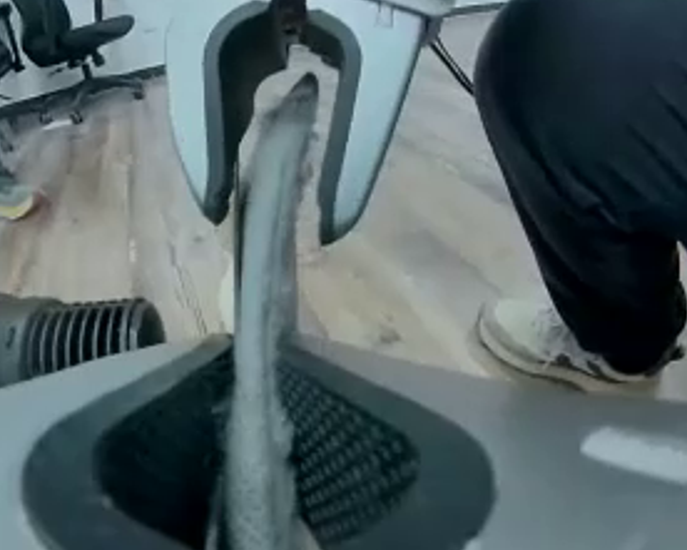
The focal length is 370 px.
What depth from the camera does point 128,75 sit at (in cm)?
195.9

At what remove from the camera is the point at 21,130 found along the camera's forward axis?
1.439 metres

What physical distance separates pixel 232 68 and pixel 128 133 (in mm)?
1519

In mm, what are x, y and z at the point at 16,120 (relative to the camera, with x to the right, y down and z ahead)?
(-2002, -845, 1579)

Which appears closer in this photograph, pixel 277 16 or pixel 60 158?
pixel 277 16

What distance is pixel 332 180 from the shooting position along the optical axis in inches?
5.70

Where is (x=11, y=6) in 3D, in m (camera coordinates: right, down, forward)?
(-1.641, -1.278, 1.037)

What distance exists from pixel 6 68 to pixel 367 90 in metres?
2.189

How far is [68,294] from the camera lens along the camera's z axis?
65.1 centimetres

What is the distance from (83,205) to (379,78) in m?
1.077

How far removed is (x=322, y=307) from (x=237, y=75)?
1.762 ft

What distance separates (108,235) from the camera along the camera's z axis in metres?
0.799

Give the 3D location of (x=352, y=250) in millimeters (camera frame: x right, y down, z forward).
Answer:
(18, -48, 766)

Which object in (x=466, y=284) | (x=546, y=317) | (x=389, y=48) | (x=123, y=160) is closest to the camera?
(x=389, y=48)

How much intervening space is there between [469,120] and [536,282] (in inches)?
28.89

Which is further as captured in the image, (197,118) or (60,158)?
(60,158)

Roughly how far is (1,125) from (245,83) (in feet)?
7.589

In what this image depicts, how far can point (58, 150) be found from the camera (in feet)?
3.979

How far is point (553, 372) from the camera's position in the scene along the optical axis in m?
0.538

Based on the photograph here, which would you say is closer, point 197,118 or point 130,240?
point 197,118

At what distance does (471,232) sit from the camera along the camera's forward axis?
2.570ft

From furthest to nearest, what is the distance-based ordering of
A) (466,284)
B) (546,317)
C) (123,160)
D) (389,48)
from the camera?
1. (123,160)
2. (466,284)
3. (546,317)
4. (389,48)

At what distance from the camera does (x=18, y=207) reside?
0.827m
